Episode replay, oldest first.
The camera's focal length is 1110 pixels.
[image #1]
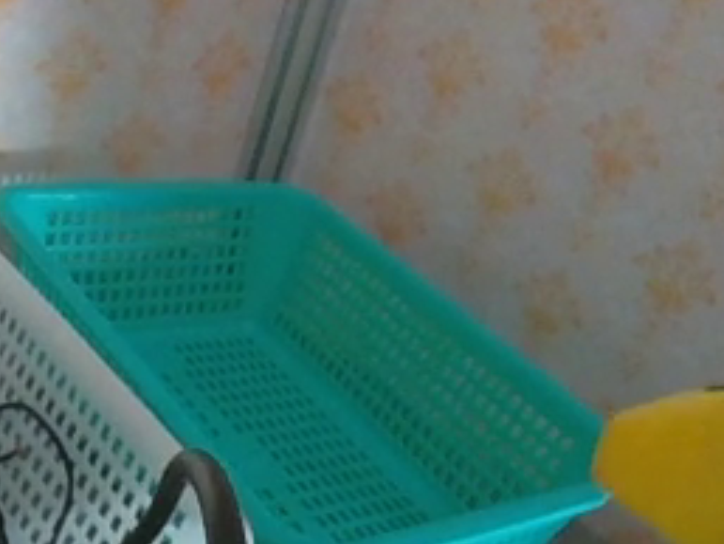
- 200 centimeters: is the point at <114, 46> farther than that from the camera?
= no
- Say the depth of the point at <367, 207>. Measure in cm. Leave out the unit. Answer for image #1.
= 88.9
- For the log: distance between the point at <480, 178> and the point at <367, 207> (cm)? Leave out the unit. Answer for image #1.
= 10.6
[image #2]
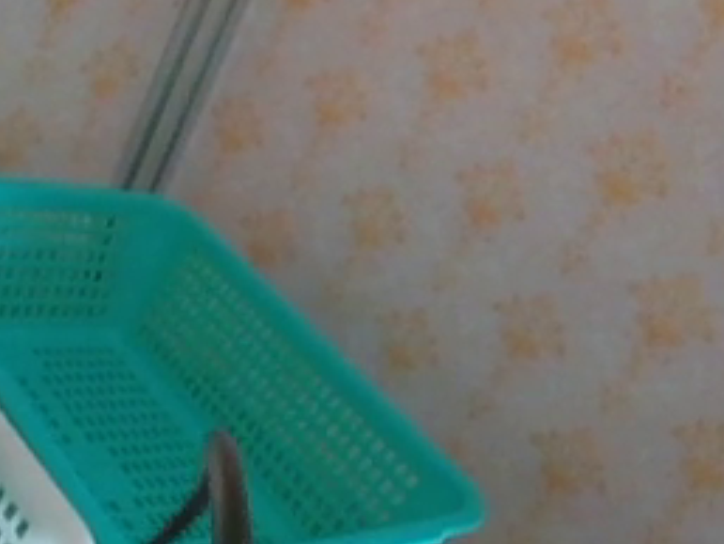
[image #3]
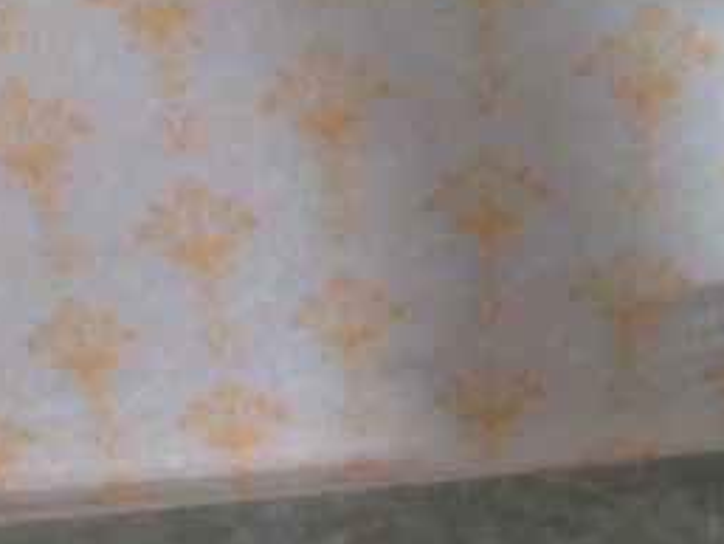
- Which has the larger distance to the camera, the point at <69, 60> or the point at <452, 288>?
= point at <452, 288>
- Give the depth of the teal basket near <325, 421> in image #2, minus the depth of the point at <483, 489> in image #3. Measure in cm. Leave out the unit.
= 9.3
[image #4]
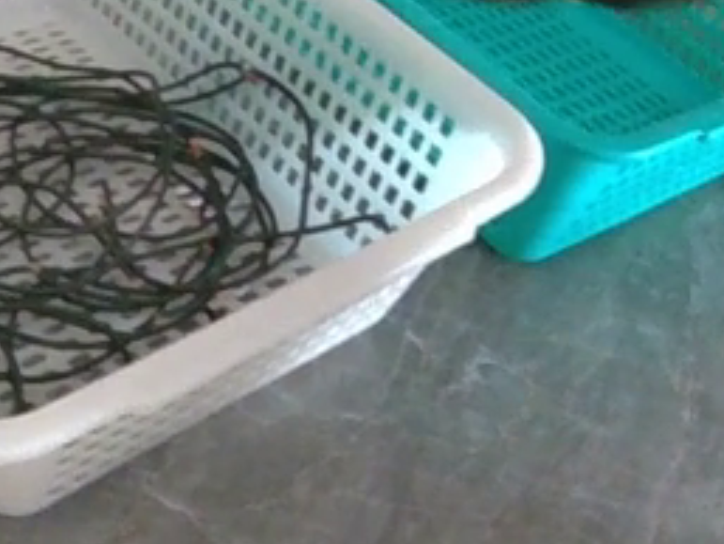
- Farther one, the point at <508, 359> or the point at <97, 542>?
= point at <508, 359>
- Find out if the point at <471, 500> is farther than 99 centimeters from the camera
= no
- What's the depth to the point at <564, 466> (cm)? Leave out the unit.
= 45.7
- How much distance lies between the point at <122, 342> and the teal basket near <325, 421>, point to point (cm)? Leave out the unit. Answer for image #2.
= 18.8
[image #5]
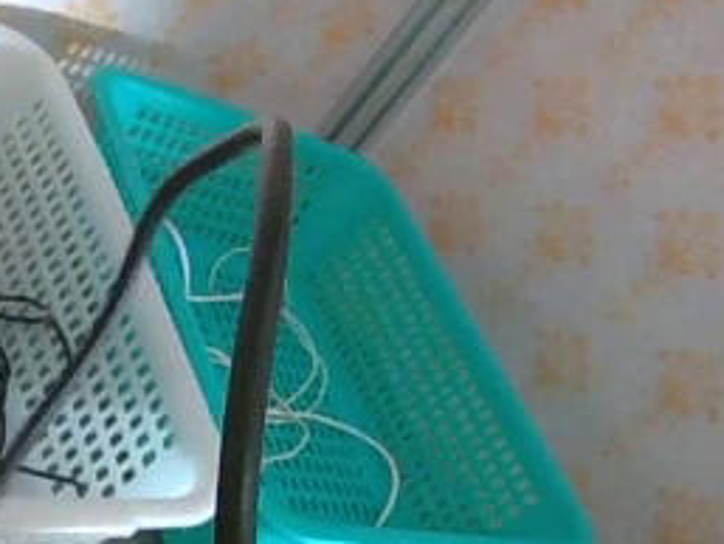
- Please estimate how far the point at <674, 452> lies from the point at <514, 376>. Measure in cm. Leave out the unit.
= 13.2
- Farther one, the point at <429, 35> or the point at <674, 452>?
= point at <429, 35>
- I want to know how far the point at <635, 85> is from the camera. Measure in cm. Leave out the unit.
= 80.3
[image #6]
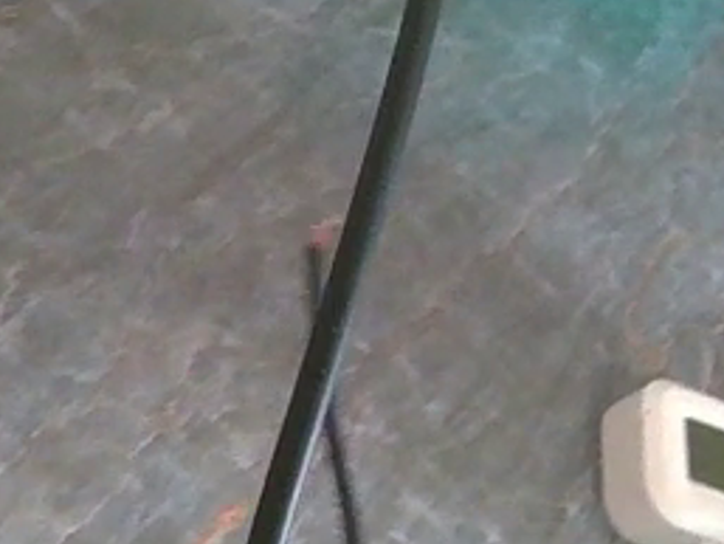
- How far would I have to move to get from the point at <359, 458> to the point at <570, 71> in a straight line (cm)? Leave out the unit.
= 22.0
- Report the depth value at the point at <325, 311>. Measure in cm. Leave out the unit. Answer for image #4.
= 34.8
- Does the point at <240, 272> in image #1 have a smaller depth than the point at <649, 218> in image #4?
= no
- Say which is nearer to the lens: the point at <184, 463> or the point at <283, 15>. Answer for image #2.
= point at <184, 463>
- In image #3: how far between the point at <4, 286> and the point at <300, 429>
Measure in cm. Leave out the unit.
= 18.1
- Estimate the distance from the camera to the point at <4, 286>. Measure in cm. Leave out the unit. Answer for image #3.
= 55.4
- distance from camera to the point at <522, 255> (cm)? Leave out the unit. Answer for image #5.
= 85.3
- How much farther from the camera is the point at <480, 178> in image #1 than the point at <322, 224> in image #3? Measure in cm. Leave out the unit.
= 27.8
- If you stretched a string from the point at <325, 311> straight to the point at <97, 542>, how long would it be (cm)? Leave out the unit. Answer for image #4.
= 12.6
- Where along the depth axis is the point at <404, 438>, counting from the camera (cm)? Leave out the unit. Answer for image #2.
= 66.3
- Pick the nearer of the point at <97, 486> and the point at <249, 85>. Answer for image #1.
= point at <97, 486>
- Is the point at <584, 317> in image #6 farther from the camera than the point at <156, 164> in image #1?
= no
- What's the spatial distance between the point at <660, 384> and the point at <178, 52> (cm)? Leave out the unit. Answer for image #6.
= 20.6
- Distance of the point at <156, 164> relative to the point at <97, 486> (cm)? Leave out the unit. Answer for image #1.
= 39.2
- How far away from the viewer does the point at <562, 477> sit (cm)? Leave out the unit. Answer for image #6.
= 38.8
